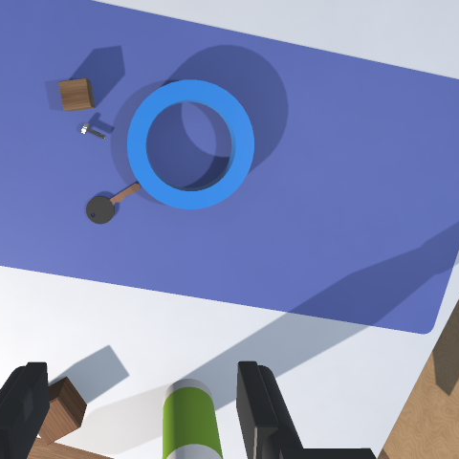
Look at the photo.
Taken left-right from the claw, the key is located 2 in left.
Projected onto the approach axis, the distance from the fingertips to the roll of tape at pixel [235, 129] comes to 10 in.
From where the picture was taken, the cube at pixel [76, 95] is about 14 in away.
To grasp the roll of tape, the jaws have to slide right.
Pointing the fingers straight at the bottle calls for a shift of 1 in right and 6 in down.
